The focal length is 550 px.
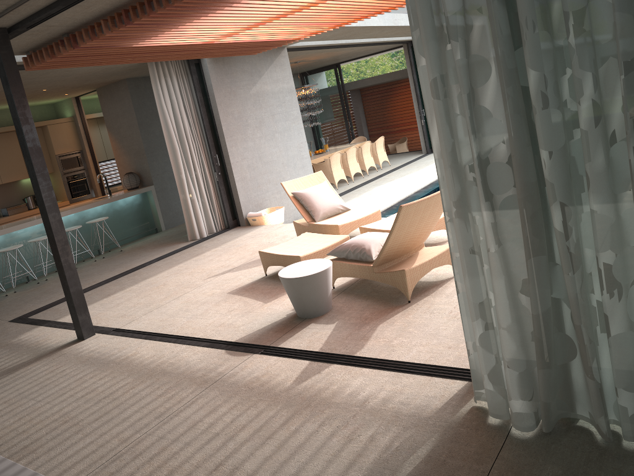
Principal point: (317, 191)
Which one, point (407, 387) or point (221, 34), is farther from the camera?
point (221, 34)

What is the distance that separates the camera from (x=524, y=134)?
7.49 feet

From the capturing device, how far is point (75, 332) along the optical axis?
552 centimetres

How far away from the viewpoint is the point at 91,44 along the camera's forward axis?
218 inches

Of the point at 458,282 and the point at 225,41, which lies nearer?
the point at 458,282

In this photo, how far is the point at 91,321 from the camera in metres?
5.30

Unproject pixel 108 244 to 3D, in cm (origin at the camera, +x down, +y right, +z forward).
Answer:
(94, -374, 980)

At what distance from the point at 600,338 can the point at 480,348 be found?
1.73 feet

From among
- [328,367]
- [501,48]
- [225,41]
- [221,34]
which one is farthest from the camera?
[225,41]

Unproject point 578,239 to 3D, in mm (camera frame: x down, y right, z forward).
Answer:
(198, 1090, 2280)

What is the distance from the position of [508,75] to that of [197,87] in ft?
24.2

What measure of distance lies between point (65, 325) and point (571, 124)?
5417 mm

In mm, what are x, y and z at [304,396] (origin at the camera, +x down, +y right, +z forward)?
(1241, -77, 3318)

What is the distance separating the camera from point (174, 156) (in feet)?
28.8

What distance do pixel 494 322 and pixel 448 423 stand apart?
1.87ft

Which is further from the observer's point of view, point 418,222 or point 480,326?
point 418,222

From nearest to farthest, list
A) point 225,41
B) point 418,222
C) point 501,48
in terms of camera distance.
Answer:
point 501,48 < point 418,222 < point 225,41

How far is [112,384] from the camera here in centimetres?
409

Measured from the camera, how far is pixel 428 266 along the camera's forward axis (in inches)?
181

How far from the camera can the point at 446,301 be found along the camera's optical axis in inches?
171

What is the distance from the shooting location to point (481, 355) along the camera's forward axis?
8.72 feet

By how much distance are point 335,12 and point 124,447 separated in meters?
5.29

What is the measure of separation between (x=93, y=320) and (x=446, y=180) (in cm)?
470
